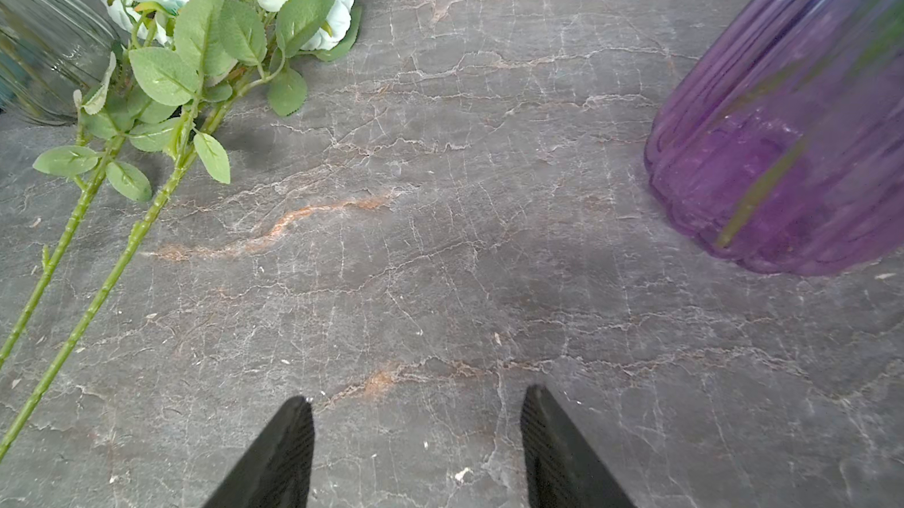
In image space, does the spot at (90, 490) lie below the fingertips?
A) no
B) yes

B

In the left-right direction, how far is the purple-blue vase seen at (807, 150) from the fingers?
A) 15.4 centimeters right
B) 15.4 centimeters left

A

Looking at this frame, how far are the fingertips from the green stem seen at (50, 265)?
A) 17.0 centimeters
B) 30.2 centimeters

B

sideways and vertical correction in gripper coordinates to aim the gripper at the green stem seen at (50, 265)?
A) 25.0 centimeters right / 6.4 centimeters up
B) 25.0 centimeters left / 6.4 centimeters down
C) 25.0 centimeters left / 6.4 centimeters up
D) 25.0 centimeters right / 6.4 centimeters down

B

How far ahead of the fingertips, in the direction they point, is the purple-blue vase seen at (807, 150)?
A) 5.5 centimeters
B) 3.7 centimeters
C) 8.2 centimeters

C

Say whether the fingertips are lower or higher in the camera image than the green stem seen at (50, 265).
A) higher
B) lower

B

